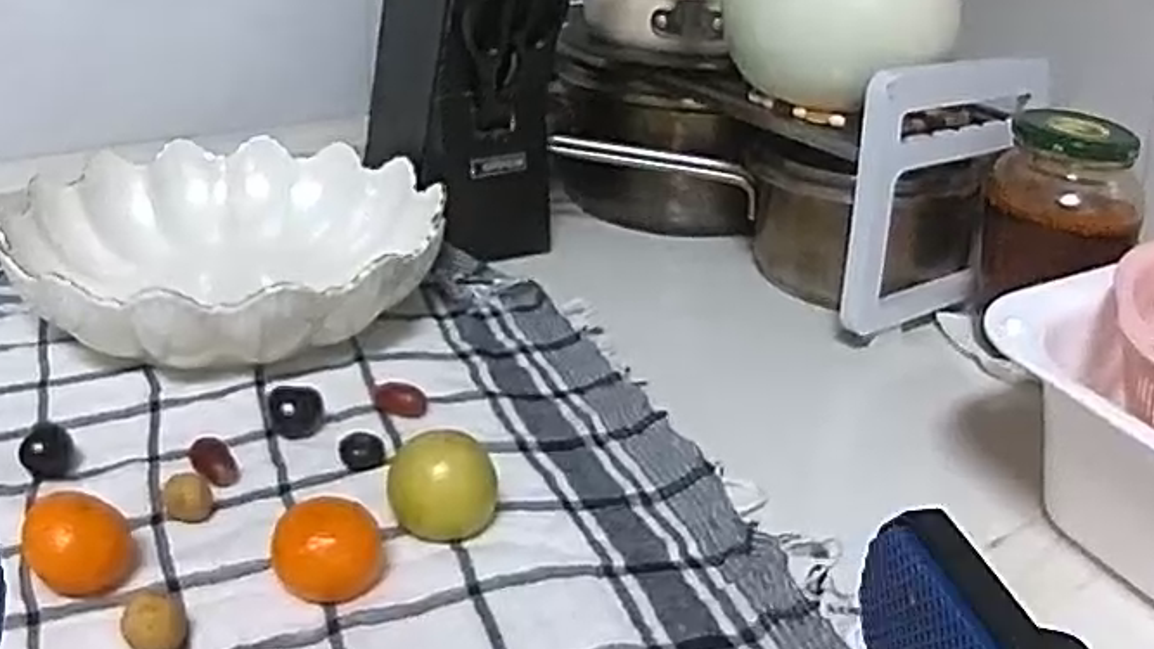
Operator: To drag the white scalloped bowl at (258, 253) toward the middle of the image, which side of it do you hold, right or left?
Robot: right
Operator: Suppose someone pokes the white scalloped bowl at (258, 253) so it slides left in the picture; does it go toward the centre or away from the centre of the frame?
Robot: away from the centre
Operator: A graduated filter darkens the photo progressively toward its top edge. Which of the knife block at (450, 106) or the green fruit at (440, 480) gets darkened more?
Robot: the knife block
Operator: When rendering a z-buffer whose values increase with distance from the camera, which has the larger value, the green fruit at (440, 480) or the knife block at (450, 106)?
Robot: the knife block
Operator: Which would a lidar pulse from the camera bounce back from sooner: the knife block at (450, 106) or the green fruit at (440, 480)?
Robot: the green fruit
